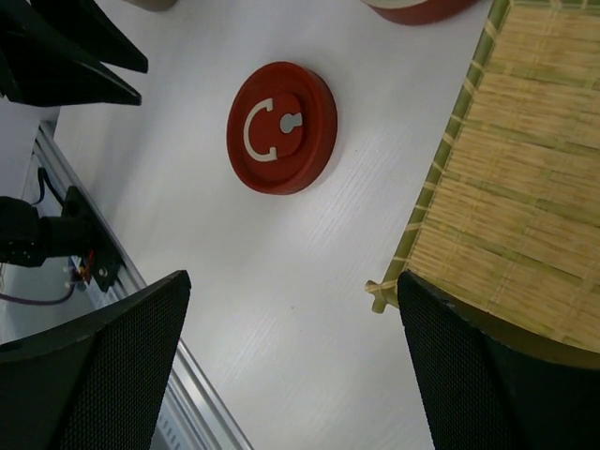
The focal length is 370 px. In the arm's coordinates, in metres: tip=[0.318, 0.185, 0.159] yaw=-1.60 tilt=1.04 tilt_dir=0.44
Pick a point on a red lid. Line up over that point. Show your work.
Red lid: pixel (282, 126)
Spot straight below the gripper: (404, 259)
Offset right in the image ≈ -0.109 m
Offset up in the image ≈ 0.110 m
Image right, in the arm's axes = (cos(yaw), sin(yaw)) = (cos(-1.60), sin(-1.60)) = (-0.029, -1.000)
Image up, in the arm's axes = (-sin(yaw), cos(yaw)) = (1.000, -0.029)
Move = offset right * image right + offset up * image up = -0.109 * (-0.029, -1.000) + 0.110 * (1.000, -0.029) = (0.113, 0.106) m
Target = tip + move = (0.318, 0.185) + (0.113, 0.106) = (0.431, 0.291) m
Distance to move = sqrt(0.113^2 + 0.106^2) = 0.155 m
Lined up already (within 0.02 m)? 0.155 >= 0.02, so no
